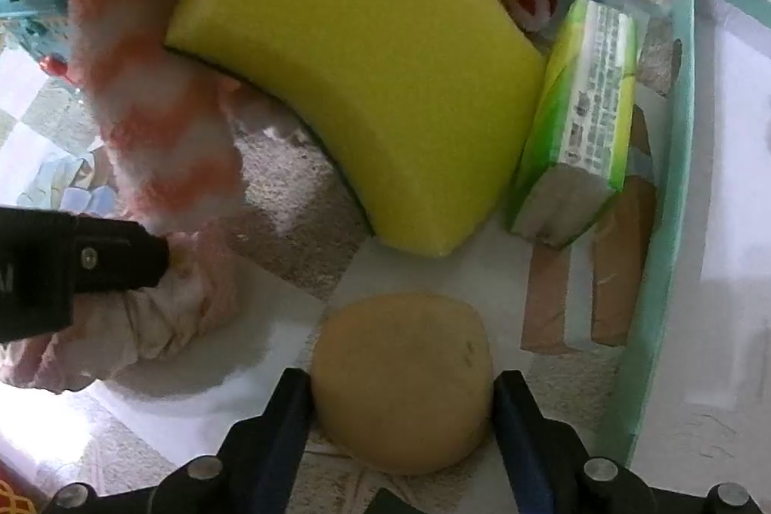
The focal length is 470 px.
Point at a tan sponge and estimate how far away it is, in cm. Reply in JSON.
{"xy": [402, 379], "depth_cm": 10.9}
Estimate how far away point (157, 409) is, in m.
0.124
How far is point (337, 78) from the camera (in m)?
0.088
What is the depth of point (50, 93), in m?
0.166
